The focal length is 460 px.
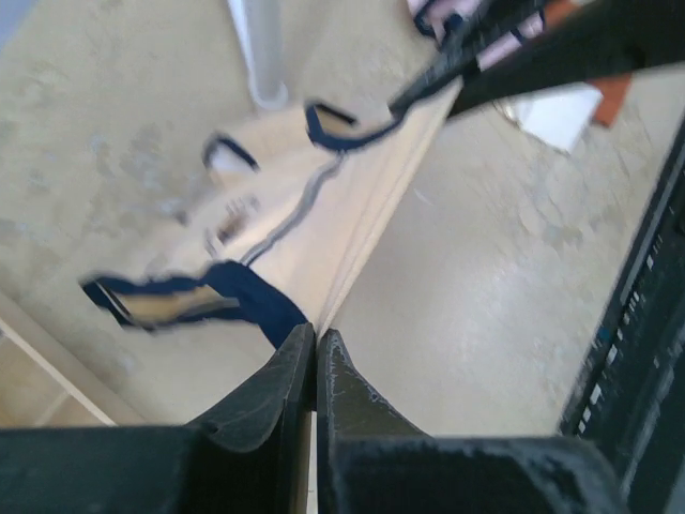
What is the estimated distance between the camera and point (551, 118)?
51.7 centimetres

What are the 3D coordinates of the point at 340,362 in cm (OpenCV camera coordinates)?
(0.0, 2.5, 10.8)

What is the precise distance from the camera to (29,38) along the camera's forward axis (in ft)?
1.597

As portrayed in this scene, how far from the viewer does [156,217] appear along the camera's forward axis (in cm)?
47.0

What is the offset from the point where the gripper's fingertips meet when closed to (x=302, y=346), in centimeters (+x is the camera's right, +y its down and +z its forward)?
(-0.3, -0.2, -2.9)

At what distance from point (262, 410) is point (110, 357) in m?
0.428

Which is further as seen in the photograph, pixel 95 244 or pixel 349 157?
pixel 95 244

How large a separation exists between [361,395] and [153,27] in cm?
53.9

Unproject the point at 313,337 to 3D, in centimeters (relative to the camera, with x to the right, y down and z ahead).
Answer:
(-0.8, 2.3, 12.9)

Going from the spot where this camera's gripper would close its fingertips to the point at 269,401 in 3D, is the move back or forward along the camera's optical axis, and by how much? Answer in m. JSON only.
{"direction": "back", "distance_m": 0.062}

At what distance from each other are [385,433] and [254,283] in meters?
0.097

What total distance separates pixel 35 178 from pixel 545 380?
22.25 inches

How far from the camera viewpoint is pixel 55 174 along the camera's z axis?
0.468m

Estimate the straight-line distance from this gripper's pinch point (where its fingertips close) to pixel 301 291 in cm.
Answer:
1.5

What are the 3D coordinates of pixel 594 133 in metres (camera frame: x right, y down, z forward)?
(0.289, -0.142, 0.527)

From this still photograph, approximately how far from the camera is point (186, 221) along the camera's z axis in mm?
472

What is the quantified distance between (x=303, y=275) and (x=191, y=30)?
460 millimetres

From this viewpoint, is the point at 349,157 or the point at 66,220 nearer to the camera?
the point at 349,157

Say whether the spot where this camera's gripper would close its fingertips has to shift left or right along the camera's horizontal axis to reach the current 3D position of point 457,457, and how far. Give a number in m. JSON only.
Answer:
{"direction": "right", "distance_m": 0.016}

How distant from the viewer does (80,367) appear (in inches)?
16.99

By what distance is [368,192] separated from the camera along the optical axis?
0.144 meters

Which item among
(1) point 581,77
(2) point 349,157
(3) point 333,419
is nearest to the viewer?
(3) point 333,419

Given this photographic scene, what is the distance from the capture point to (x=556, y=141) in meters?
0.517

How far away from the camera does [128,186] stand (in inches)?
18.60

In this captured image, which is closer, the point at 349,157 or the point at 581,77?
the point at 581,77

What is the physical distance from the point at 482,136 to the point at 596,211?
0.502 ft

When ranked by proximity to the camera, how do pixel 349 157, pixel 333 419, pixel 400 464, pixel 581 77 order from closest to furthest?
pixel 400 464
pixel 333 419
pixel 581 77
pixel 349 157
